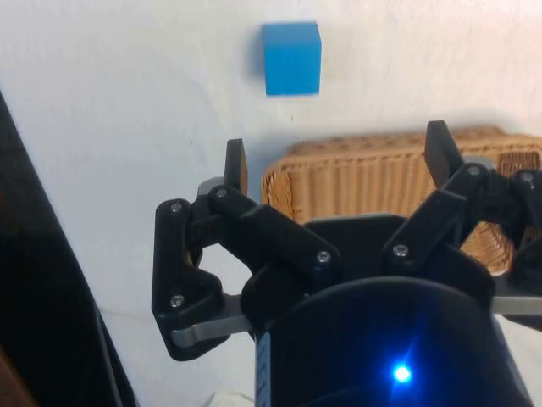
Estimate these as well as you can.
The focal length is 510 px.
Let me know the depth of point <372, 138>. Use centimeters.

55

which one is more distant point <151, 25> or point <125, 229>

point <125, 229>

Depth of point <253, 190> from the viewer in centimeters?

60

